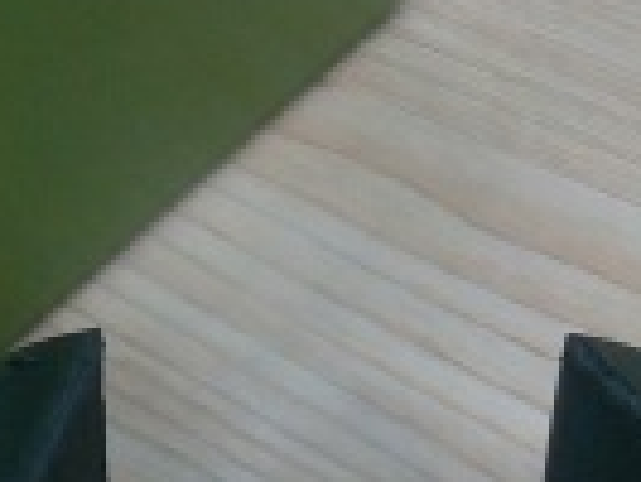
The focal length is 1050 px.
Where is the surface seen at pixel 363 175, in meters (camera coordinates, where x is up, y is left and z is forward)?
(0.011, -0.007, 0.192)

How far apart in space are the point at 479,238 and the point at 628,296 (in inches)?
1.04

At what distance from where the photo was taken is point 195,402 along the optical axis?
0.158 meters

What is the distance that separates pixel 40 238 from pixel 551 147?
0.322 ft

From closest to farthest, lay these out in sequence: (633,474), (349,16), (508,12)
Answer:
(633,474) → (349,16) → (508,12)

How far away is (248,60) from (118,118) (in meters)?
0.033

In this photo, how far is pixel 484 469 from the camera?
0.509ft

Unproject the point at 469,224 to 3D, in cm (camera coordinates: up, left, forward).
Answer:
(0.2, -2.5, 18.7)

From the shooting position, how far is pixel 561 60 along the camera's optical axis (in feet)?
0.716

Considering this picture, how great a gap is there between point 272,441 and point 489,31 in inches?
4.18

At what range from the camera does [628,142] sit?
0.670 ft

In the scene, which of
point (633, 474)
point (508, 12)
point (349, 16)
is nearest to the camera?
point (633, 474)

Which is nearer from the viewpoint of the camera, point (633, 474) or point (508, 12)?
point (633, 474)

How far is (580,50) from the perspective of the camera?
0.725ft

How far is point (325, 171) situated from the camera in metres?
0.192

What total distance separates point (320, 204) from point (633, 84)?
71 mm

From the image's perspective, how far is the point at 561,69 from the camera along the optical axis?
216 millimetres

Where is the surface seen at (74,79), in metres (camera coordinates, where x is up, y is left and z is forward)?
(0.021, 0.033, 0.141)

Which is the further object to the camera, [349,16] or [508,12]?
[508,12]

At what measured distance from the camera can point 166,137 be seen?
0.554 ft

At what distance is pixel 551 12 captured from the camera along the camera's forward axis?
0.749 ft

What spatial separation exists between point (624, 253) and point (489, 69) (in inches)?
1.94
